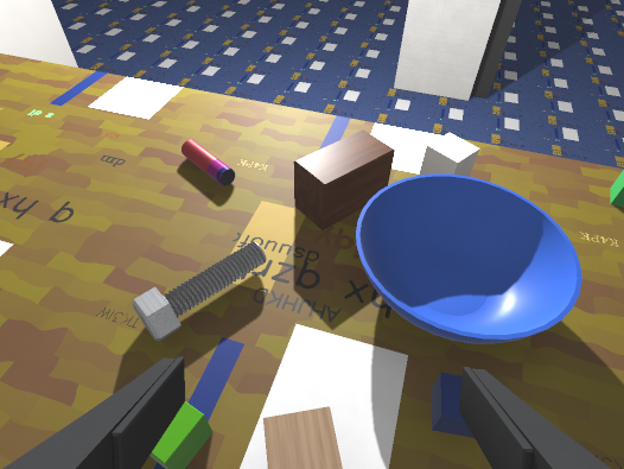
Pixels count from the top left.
- From the camera, how far is the cube at pixel (449, 157) (inches)? Round it. Say it as you would aloud.
- Fifteen inches
- Along the viewing direction, how far away is the battery at pixel (208, 163) (inches)? Round it. Say it as you would aloud.
- Sixteen inches
- How far would I have to move to get from the cube at pixel (449, 157) to the spot at (411, 125) in a straight line (inches)? Round it. Say it as you would aloud.
- Fifty-five inches
- the block at pixel (304, 468) further than 5 inches from cam
- Yes
- how far away is the bolt at pixel (195, 291) from the camera in this shot
Give it in inches. Round it. Say it as you would aloud.
- Eleven inches
- What's the distance to the bowl at pixel (468, 259) from the camera position (inches)? Round it. Say it as you would aloud.
- Thirteen inches
- Estimate depth: the spot at (32, 298). Give it in inches. Round it. Say it as you would aloud.
- Twelve inches
- Need depth of the spot at (380, 252) from the camera. Give it in inches. Round it. Say it as you would aloud.
- Thirteen inches
